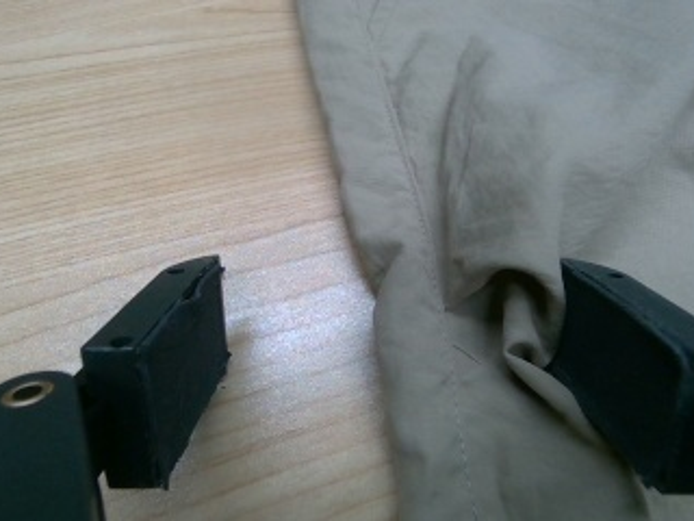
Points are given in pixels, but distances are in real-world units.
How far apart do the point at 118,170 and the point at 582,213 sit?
12.1 centimetres

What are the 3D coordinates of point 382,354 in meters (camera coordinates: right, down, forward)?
(0.007, 0.018, 0.092)

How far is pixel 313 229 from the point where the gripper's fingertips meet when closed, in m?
0.02

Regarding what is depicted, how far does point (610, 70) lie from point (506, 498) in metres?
0.13

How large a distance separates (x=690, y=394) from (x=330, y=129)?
0.333ft

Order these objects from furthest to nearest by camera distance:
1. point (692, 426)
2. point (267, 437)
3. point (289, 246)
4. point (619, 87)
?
point (619, 87) > point (289, 246) > point (267, 437) > point (692, 426)

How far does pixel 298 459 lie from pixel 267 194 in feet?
0.22

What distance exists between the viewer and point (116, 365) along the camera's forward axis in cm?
6.2

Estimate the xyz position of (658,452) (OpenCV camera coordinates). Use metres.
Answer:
(0.045, 0.028, 0.069)

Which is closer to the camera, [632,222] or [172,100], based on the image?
[632,222]

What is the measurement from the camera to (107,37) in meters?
0.16

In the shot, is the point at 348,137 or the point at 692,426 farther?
the point at 348,137

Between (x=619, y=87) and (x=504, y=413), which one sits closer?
(x=504, y=413)

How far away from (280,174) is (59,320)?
6.6cm

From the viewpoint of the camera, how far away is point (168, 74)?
0.492ft

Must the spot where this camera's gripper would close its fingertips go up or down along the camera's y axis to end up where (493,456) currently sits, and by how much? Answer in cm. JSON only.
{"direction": "down", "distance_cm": 2.7}

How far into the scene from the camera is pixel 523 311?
0.09 meters

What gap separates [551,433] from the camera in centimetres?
8.4

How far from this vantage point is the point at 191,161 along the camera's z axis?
13.3 centimetres

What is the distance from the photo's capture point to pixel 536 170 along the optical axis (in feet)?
0.32

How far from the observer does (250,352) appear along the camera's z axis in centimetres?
10.6

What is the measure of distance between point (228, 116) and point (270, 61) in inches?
1.04

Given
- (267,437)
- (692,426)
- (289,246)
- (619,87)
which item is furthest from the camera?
(619,87)

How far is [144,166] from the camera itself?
132 millimetres

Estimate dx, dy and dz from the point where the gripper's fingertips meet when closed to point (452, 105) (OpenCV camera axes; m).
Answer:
(0.019, -0.048, 0.010)

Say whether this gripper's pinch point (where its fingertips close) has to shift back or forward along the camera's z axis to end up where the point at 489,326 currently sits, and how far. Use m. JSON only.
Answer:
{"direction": "back", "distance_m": 0.020}

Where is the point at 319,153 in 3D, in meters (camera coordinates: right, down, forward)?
(-0.008, -0.031, 0.134)
